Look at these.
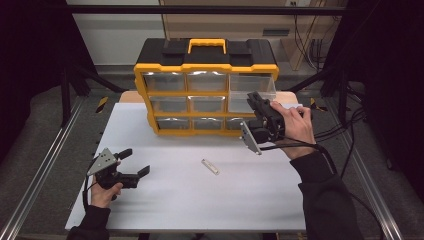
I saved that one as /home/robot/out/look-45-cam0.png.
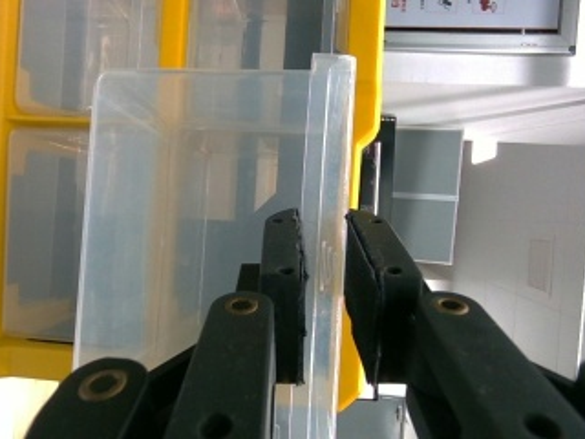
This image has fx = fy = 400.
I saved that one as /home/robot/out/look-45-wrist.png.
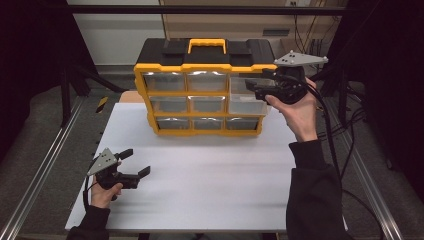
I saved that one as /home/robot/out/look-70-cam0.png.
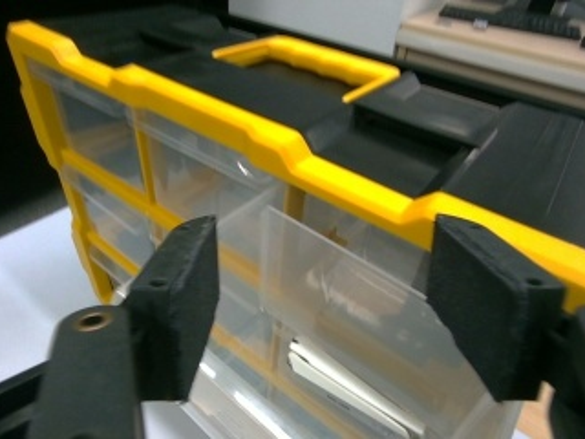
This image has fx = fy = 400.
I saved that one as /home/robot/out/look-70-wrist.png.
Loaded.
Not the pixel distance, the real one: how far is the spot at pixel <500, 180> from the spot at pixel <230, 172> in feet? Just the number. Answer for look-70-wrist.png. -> 0.4
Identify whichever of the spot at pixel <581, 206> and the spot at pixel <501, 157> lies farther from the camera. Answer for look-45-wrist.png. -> spot at pixel <501, 157>
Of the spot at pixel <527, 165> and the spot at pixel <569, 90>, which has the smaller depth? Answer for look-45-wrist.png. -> spot at pixel <569, 90>
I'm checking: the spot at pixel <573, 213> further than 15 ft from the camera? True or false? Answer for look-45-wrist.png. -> False.
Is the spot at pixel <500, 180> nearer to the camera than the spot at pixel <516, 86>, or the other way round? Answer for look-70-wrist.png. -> spot at pixel <500, 180>
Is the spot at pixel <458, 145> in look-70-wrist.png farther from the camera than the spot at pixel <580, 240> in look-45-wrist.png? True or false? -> False.
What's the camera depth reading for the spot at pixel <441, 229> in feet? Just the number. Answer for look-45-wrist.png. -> 6.7
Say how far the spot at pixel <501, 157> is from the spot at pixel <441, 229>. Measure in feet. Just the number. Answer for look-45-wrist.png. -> 2.2
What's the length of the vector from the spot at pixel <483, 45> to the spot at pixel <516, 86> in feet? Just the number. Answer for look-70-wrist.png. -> 0.5
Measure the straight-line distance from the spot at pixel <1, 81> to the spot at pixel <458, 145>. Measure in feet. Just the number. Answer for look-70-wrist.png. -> 4.3
